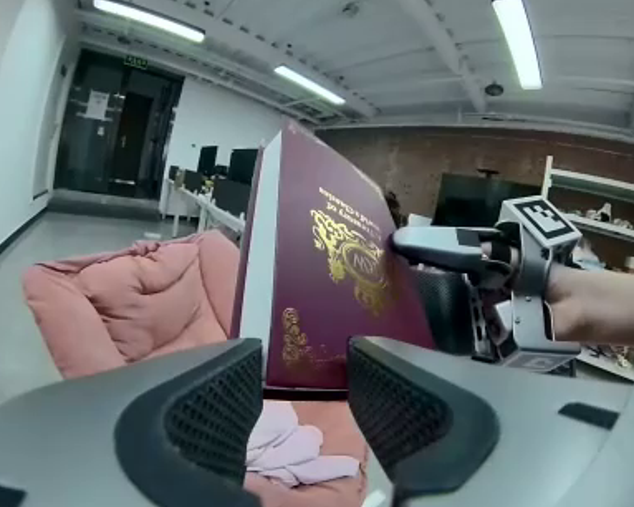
Q1. depth of point (x=222, y=24)
In feet, please. No need to be exact. Just the number.
A1. 7

Q2. Distance of point (x=216, y=136) relative to point (x=487, y=201) (feet)? No need to be exact. Just the number.
A2. 15

Q3. i need the depth for point (x=345, y=60)
In feet, please. No need to be exact. Just the number.
A3. 9

